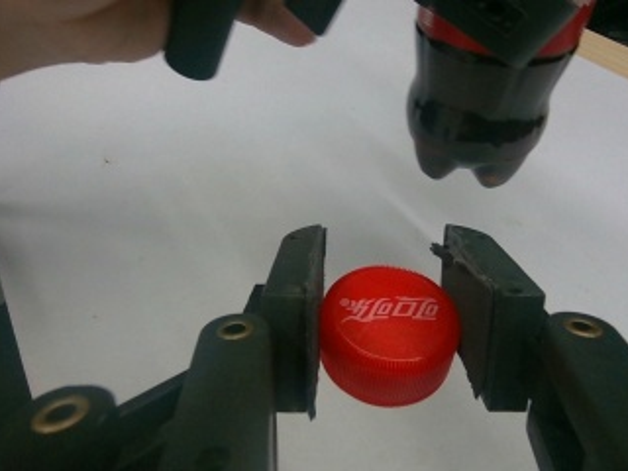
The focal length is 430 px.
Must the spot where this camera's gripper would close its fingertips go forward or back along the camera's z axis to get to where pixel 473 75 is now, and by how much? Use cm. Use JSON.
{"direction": "forward", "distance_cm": 3.9}

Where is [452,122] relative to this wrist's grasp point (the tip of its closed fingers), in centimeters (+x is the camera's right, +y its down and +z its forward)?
(3.9, -5.2, 5.8)

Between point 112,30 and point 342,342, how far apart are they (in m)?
0.141

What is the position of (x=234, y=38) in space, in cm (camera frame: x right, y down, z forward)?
(-7.8, -19.6, 42.9)

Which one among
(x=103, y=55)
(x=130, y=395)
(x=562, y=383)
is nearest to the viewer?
(x=562, y=383)

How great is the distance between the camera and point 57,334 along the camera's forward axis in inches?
9.31

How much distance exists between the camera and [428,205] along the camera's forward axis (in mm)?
277

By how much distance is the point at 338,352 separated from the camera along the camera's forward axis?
7.9 centimetres

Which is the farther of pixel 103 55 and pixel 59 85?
pixel 59 85

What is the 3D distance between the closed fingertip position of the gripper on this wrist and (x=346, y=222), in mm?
162

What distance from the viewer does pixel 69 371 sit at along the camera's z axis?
0.223 m

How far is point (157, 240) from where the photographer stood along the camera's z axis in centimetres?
27.3

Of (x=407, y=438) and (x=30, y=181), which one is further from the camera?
(x=30, y=181)

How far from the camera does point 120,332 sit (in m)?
0.235

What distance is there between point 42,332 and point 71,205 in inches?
3.74

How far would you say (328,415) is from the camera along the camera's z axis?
200mm

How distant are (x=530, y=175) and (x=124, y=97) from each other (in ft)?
1.088

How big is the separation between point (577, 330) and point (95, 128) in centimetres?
36.8

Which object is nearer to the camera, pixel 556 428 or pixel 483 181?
pixel 556 428

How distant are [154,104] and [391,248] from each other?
0.239 m

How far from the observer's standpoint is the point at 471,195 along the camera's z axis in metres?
0.280

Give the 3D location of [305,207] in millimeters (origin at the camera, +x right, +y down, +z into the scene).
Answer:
(-5, -19, 283)

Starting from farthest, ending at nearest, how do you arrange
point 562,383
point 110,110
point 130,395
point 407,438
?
point 110,110, point 130,395, point 407,438, point 562,383

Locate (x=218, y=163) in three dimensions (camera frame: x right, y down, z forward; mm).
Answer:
(-68, -52, 315)

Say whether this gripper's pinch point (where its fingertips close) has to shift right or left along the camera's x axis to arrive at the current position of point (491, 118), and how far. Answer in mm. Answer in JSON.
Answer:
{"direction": "right", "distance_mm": 52}

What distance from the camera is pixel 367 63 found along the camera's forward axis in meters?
0.389
